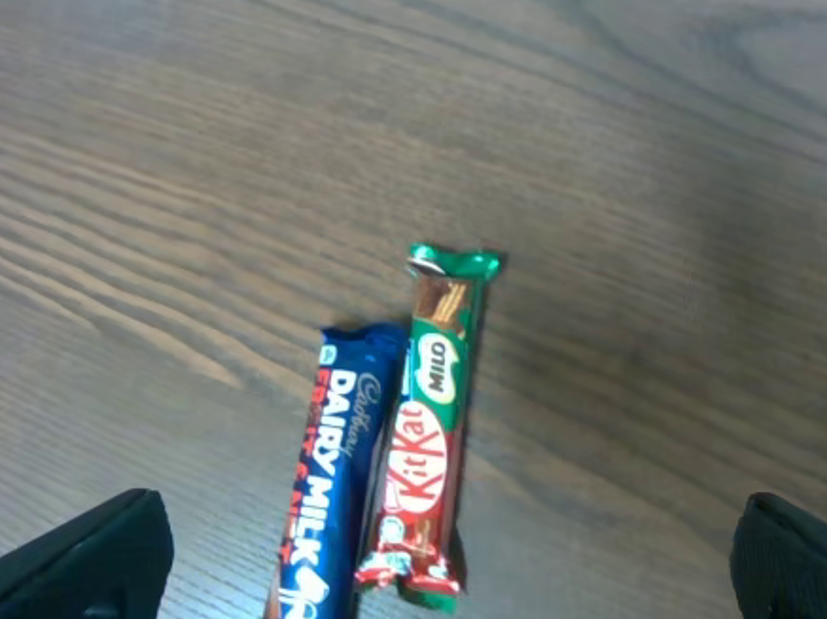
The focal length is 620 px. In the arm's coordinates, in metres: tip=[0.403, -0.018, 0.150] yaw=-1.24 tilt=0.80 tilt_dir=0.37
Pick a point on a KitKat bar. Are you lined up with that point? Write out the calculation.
KitKat bar: pixel (405, 561)
Where the gripper would land, going straight down: (455, 525)
Offset right in the picture ≈ -0.018 m
Offset up in the picture ≈ -0.013 m
Picture right, in the arm's axes = (cos(yaw), sin(yaw)) = (cos(-1.24), sin(-1.24)) = (0.325, -0.946)
Picture up, in the arm's axes = (-sin(yaw), cos(yaw)) = (0.946, 0.325)
Move = offset right × picture right + offset up × picture up = -0.018 × (0.325, -0.946) + (-0.013) × (0.946, 0.325) = (-0.018, 0.013) m
Target = tip + move = (0.403, -0.018) + (-0.018, 0.013) = (0.385, -0.005) m
Length of the move = √((-0.018)² + 0.013²) = 0.022 m
Lined up (within 0.02 m)? 0.022 ≥ 0.02, so no
